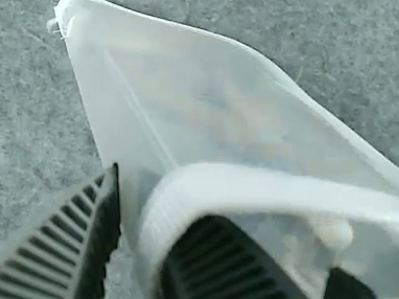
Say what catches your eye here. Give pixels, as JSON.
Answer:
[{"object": "pouch", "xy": [196, 84]}]

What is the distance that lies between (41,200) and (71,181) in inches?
0.82

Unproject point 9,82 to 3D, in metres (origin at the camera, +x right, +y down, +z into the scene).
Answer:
(-0.121, -0.043, 0.294)

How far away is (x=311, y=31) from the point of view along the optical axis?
357 mm

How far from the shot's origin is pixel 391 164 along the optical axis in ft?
1.12

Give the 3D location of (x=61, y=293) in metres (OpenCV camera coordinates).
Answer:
(-0.025, 0.026, 0.086)

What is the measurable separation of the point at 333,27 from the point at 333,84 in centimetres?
4.7

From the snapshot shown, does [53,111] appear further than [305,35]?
No

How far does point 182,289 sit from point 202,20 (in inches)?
10.83

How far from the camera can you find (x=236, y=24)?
1.126 feet

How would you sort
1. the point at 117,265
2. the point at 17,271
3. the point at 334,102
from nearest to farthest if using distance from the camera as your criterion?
the point at 17,271 → the point at 117,265 → the point at 334,102

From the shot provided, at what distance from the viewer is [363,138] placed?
0.34 metres

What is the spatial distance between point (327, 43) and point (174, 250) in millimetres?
293

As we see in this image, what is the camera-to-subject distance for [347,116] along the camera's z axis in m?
0.34

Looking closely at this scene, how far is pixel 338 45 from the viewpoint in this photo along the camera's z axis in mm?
359

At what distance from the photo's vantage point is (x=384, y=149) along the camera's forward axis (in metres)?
0.34

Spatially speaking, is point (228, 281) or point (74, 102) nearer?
point (228, 281)

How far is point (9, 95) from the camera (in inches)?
11.49
